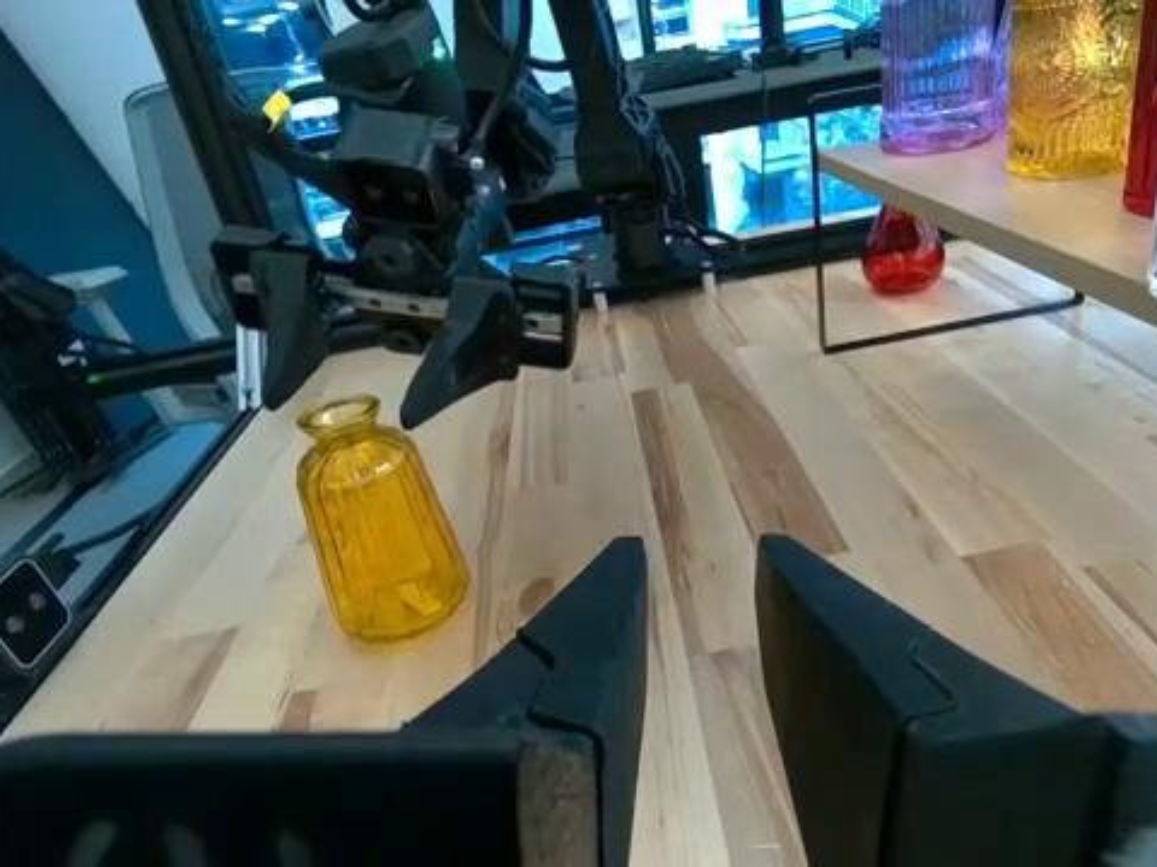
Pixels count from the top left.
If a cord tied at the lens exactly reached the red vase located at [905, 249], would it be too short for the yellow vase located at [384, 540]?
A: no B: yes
A
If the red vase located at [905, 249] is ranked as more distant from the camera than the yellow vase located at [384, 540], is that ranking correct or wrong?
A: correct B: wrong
A
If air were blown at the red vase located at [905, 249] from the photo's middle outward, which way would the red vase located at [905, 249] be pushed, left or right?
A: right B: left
A
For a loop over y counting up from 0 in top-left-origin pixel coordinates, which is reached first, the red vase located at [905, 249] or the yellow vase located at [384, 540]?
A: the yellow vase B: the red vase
B
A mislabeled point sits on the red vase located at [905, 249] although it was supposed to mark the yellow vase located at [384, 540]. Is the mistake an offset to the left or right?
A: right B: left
A
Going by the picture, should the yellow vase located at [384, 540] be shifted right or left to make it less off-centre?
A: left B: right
B
